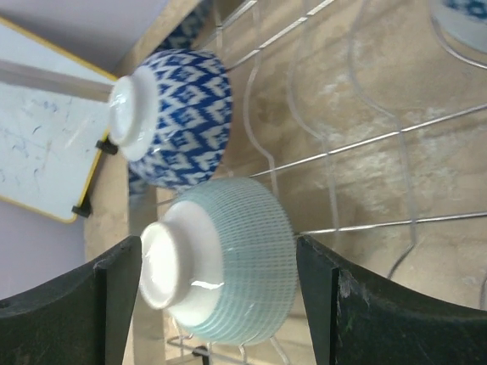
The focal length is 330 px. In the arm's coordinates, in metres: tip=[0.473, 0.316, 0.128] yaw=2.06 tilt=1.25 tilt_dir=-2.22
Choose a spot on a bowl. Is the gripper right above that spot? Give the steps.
Bowl: at (220, 262)
Spot straight below the gripper: (291, 245)
Offset right in the picture ≈ -0.022 m
Offset up in the picture ≈ -0.009 m
Picture right, in the arm's axes = (cos(yaw), sin(yaw)) = (cos(2.06), sin(2.06)) = (-0.470, 0.883)
Picture up, in the arm's axes = (-sin(yaw), cos(yaw)) = (-0.883, -0.470)
Move = offset right * picture right + offset up * picture up = -0.022 * (-0.470, 0.883) + (-0.009) * (-0.883, -0.470) = (0.018, -0.015) m
Target = tip + move = (0.473, 0.316) + (0.018, -0.015) = (0.491, 0.301) m
Distance to move = sqrt(0.018^2 + (-0.015)^2) = 0.023 m
Lined up (within 0.02 m)? 0.023 >= 0.02, so no
